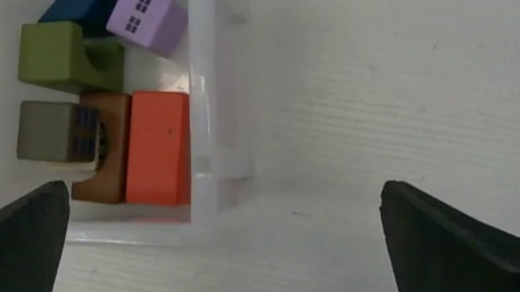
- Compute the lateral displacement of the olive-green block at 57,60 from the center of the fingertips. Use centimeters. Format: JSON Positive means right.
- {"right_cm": -8.6}
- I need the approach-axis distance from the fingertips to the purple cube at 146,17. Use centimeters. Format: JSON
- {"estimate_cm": 14.2}
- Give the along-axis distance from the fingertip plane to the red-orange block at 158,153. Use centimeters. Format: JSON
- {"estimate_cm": 7.5}
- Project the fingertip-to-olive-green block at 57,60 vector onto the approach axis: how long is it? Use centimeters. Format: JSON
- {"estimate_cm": 10.8}
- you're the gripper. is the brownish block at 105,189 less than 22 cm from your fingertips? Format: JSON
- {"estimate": true}
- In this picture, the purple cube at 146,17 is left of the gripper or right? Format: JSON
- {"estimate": "left"}
